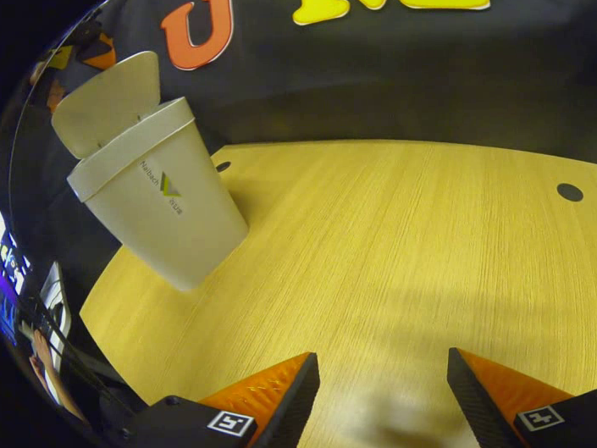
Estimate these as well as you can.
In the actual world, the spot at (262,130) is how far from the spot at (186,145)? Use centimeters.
41.3cm.
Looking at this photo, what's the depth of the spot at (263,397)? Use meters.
0.098m.
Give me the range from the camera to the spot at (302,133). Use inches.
26.4in.
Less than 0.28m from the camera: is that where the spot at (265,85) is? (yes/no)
No.
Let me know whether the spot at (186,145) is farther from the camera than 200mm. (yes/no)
Yes.
